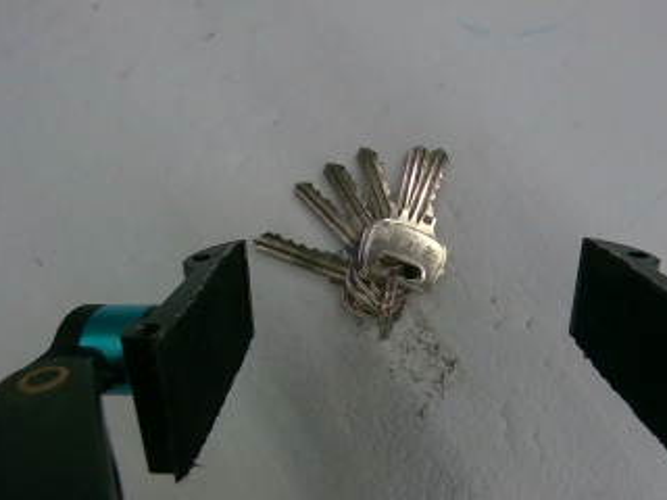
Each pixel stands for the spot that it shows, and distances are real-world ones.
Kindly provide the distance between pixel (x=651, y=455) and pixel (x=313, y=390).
~10 cm
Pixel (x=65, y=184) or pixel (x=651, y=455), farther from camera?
pixel (x=65, y=184)
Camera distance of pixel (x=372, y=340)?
~14 cm
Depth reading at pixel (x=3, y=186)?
~15 cm
